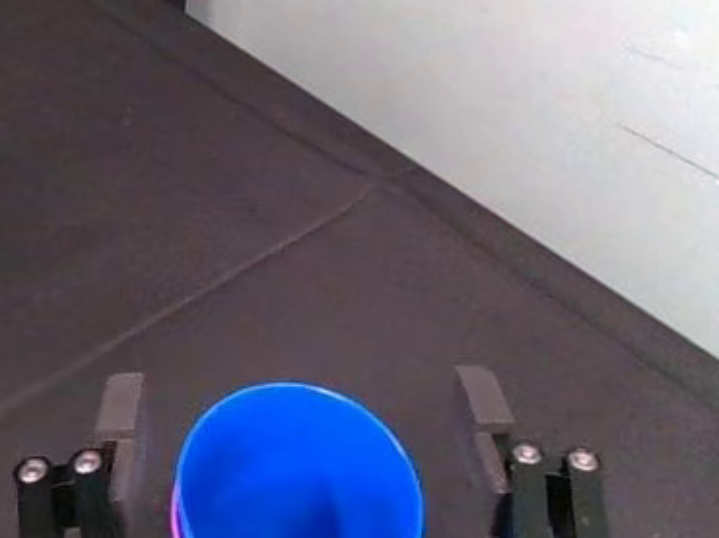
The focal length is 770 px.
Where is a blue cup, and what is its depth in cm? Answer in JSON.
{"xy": [288, 467], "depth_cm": 23.7}
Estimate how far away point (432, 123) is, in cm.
79.5
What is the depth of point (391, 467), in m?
0.214
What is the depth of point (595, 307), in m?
0.393
